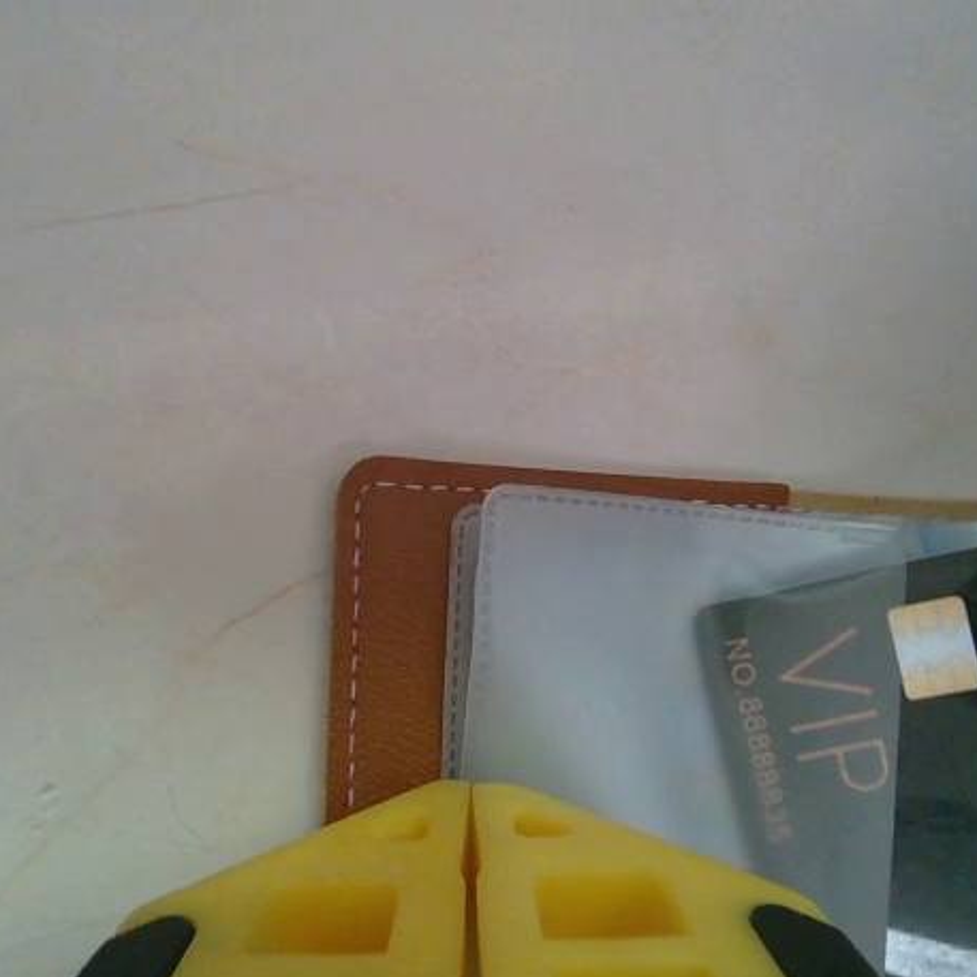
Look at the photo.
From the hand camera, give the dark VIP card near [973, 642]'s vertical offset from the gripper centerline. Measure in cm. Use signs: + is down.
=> -1.4
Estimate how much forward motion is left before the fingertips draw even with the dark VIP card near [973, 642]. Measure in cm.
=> 1.5
